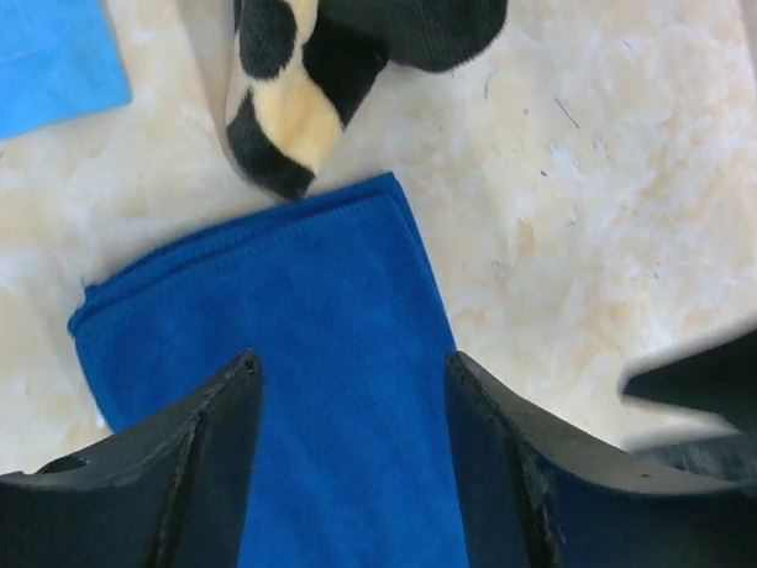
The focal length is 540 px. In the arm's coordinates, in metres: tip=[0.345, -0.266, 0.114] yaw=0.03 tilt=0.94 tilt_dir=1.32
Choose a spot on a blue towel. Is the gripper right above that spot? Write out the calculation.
Blue towel: pixel (301, 283)
Going straight down, the gripper lands at: (277, 343)
Error right in the picture ≈ 0.011 m
Error up in the picture ≈ 0.027 m
Picture right, in the arm's axes = (cos(yaw), sin(yaw)) = (cos(0.03), sin(0.03)) = (1.000, 0.030)
Picture up, in the arm's axes = (-sin(yaw), cos(yaw)) = (-0.030, 1.000)
Move = error right × picture right + error up × picture up = 0.011 × (1.000, 0.030) + 0.027 × (-0.030, 1.000) = (0.010, 0.027) m
Target = tip + move = (0.345, -0.266) + (0.010, 0.027) = (0.355, -0.239) m
Distance to move = √(0.010² + 0.027²) = 0.029 m
Lined up (within 0.02 m)? 0.029 ≥ 0.02, so no
